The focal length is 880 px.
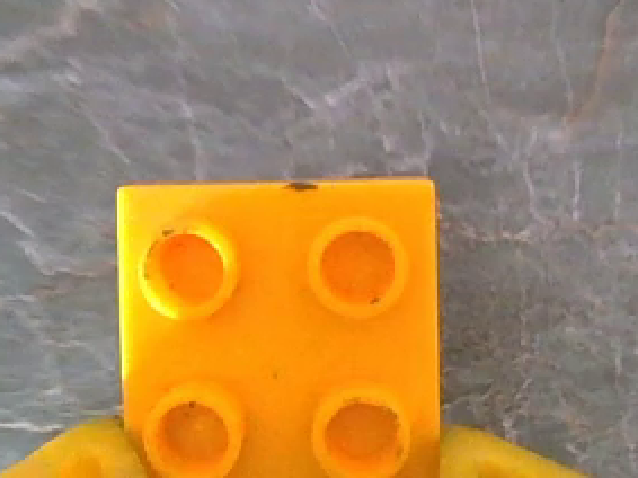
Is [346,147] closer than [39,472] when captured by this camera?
No

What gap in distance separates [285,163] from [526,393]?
0.158ft

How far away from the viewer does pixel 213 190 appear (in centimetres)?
8.4

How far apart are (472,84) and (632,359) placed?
4.5 cm

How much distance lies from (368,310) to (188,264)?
0.058 ft

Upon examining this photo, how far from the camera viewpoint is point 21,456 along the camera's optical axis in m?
0.136

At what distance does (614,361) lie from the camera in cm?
12.8

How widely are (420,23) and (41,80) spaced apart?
59 millimetres

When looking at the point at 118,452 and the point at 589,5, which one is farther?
the point at 589,5

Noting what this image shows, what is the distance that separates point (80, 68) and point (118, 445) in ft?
0.222

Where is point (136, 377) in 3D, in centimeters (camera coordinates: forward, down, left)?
(8.7, 1.3, 1.8)

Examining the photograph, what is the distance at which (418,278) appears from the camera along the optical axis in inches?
3.39

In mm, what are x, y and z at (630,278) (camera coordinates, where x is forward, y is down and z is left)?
(127, 5, -44)

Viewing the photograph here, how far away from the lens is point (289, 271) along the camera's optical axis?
0.280 ft

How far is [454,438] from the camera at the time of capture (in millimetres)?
90

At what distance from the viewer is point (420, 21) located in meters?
0.129

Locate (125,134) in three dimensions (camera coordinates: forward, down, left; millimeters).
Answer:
(133, -16, 30)

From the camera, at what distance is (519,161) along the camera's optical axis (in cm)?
12.8

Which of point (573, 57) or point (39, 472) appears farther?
point (573, 57)

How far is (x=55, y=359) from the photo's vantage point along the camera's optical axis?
0.444ft

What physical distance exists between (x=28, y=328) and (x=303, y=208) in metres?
0.069
